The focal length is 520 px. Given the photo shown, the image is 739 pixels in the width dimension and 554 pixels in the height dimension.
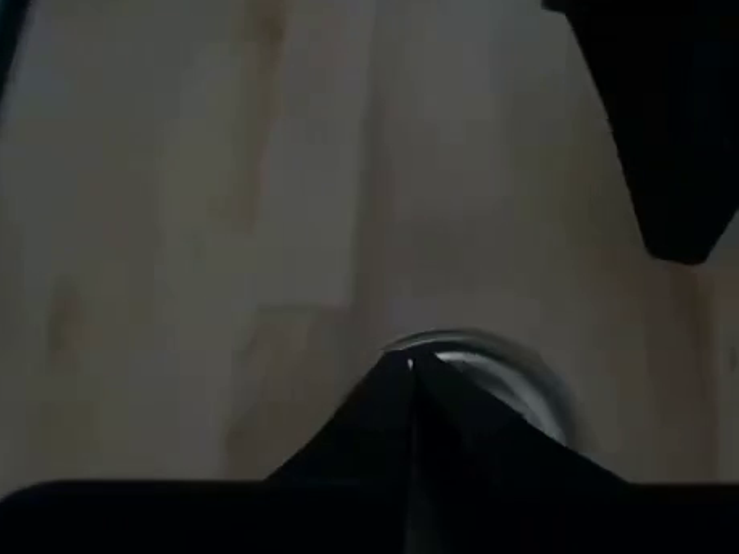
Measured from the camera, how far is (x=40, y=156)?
26.1cm

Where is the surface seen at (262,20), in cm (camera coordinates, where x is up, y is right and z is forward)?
(13.2, -5.5, 26.7)

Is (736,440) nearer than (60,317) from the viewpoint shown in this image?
Yes

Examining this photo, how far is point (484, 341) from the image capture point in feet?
0.68

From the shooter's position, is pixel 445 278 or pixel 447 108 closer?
pixel 445 278

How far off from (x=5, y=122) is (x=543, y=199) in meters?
0.27

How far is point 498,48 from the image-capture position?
0.24m

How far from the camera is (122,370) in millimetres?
223

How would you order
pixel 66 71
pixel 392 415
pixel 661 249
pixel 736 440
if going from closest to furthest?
1. pixel 392 415
2. pixel 661 249
3. pixel 736 440
4. pixel 66 71

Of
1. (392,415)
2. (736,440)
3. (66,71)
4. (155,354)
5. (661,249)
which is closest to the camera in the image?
(392,415)

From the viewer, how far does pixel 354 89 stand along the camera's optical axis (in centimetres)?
24.8

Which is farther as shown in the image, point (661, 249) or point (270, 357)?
point (270, 357)

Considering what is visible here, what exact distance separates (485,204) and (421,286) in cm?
4.5

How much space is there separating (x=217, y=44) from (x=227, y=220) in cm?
9.9

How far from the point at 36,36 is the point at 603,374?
1.095 ft

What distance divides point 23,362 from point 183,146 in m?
0.12

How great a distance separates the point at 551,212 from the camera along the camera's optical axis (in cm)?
21.9

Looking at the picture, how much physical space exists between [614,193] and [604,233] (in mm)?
19

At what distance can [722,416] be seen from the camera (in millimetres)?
189

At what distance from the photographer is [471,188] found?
226mm

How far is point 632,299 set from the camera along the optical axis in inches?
8.06

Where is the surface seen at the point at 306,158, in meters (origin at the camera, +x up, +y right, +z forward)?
(0.055, -0.029, 0.241)

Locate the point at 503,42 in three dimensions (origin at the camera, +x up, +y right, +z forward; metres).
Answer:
(0.110, 0.063, 0.245)
